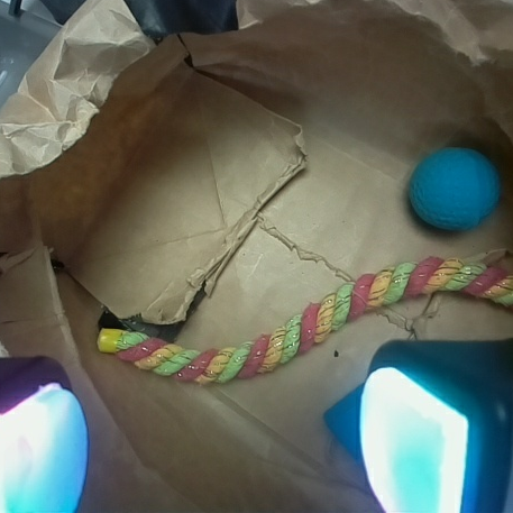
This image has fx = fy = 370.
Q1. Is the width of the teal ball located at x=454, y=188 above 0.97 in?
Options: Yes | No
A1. Yes

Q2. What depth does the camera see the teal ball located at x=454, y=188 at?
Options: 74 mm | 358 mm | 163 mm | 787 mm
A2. 163 mm

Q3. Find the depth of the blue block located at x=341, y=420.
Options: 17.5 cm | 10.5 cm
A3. 17.5 cm

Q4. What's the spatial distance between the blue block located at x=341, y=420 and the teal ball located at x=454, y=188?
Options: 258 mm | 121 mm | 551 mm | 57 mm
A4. 121 mm

